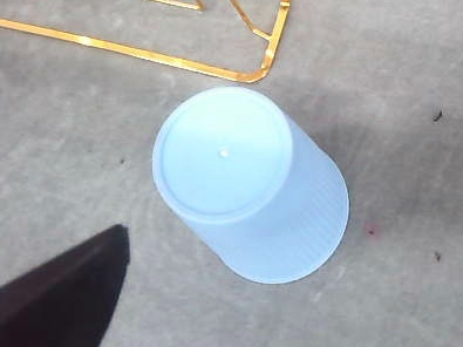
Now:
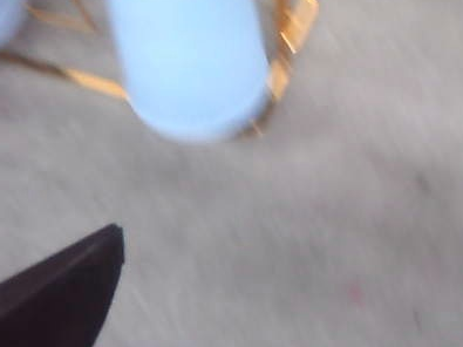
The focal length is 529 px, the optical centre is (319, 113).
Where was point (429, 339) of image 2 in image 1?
[452, 274]
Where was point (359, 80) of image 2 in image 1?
[363, 9]
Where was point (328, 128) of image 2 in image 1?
[334, 65]
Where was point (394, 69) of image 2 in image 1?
out of view
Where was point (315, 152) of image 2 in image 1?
[322, 93]
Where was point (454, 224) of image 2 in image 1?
out of view
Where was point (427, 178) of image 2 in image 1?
[443, 108]
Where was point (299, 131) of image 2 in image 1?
[303, 72]
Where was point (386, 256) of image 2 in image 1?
[402, 193]
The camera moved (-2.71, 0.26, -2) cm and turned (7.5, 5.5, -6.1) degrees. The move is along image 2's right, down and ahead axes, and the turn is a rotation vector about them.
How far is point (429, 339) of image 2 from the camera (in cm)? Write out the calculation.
Match in image 1: (452, 274)
Lens distortion: small
Corrected for the turn = (452, 274) rotated by (-7.5, -5.5, 6.1) degrees = (383, 361)
Parallax in x = 383 - 429 = -46 px
Pixels from centre = 383 - 319 = 64 px
Depth = (focal length · move right - pixels from centre · move ahead) / parallax = (529 · (-2.71) - 64 · (-2)) / (-46) = (-1433.59 - (-128)) / (-46) = -1305.59 / (-46) = 28.4 cm
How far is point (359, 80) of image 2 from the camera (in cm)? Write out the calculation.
Match in image 1: (363, 9)
Lens distortion: small
Corrected for the turn = (363, 9) rotated by (-7.5, -5.5, 6.1) degrees = (319, 82)
Parallax in x = 319 - 359 = -40 px
Pixels from centre = 319 - 319 = 0 px
Depth = (focal length · move right - pixels from centre · move ahead) / parallax = (529 · (-2.71) - 0 · (-2)) / (-40) = (-1433.59 - 0) / (-40) = -1433.59 / (-40) = 35.8 cm
